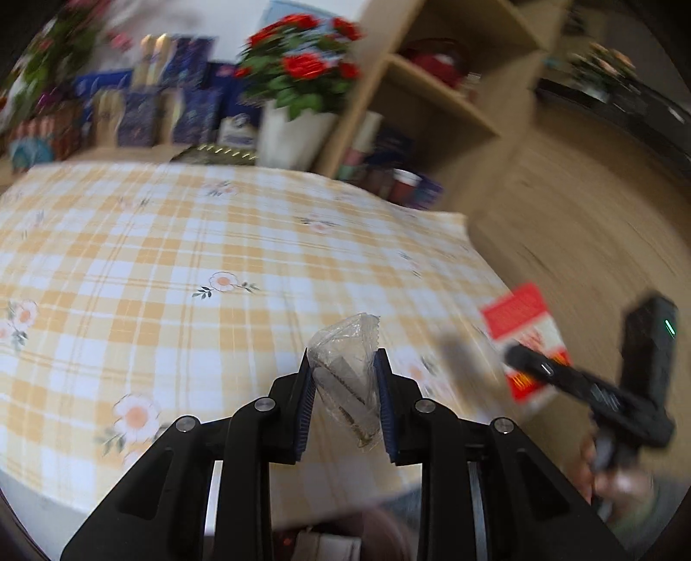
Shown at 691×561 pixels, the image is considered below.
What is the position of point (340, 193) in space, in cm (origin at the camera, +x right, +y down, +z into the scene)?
(-0.7, -21.1, 57.6)

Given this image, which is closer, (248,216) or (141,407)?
(141,407)

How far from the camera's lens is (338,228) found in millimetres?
456

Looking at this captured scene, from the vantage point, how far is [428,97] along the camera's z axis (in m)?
0.637

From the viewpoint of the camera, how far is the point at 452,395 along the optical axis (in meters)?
0.270

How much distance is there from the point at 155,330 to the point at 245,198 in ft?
0.959

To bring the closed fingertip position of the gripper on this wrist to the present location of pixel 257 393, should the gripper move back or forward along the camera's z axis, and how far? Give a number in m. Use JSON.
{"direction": "forward", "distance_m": 0.062}

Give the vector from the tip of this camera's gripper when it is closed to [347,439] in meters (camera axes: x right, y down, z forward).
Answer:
(0.003, 0.090, 0.061)

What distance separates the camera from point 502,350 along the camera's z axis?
7.24 inches

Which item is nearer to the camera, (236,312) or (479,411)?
(236,312)

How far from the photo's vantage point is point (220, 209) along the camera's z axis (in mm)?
360

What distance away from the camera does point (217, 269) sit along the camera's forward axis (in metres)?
0.273

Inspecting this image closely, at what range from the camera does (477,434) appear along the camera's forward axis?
2.52 inches

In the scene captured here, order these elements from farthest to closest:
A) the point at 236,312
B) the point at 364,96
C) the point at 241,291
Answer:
the point at 364,96
the point at 241,291
the point at 236,312

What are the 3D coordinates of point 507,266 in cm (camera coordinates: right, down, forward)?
(49.9, -6.1, 69.9)

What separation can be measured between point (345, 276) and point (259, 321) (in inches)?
5.78

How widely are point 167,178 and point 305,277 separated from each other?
32.4 centimetres

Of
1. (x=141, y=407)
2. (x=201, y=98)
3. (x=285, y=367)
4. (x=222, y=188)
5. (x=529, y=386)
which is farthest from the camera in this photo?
(x=201, y=98)

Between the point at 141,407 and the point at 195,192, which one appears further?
the point at 195,192

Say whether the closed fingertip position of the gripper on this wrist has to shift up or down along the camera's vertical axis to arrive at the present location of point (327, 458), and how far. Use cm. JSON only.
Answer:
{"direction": "down", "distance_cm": 9.7}

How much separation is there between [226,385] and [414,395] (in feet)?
0.525

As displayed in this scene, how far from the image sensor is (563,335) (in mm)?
514

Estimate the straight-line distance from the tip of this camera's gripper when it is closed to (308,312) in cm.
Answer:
15.6

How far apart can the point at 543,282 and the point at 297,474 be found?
746 millimetres

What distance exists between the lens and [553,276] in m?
0.560

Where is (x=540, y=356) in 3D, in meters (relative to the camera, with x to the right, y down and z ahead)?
(0.148, 0.053, 0.156)

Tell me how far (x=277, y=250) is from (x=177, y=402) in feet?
0.759
